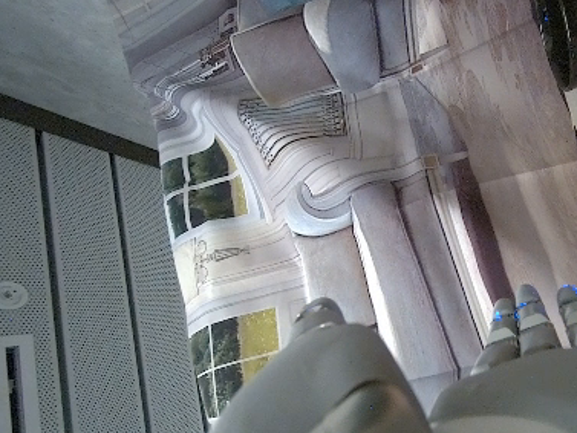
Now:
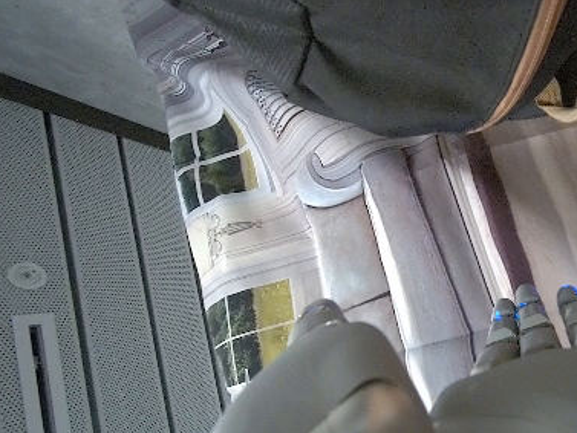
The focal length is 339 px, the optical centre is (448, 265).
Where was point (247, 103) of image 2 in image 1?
[238, 131]
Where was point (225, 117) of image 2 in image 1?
[217, 142]
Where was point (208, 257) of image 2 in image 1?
[194, 284]
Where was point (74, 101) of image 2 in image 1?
[68, 120]
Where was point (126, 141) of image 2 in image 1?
[119, 159]
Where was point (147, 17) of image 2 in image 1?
[143, 42]
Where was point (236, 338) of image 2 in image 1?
[218, 369]
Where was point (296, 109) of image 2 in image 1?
[286, 139]
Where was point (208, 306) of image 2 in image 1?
[192, 334]
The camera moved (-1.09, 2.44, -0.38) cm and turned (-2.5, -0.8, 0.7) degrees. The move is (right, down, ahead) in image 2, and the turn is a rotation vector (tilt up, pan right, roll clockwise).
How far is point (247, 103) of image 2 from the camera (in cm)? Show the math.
Same point in image 1: (238, 131)
Lens distortion: small, but non-square pixels can throw off triangulation
Depth ≈ 62.6 cm
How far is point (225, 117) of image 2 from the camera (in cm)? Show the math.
Same point in image 1: (217, 142)
Lens distortion: small, but non-square pixels can throw off triangulation
Depth ≈ 72.6 cm
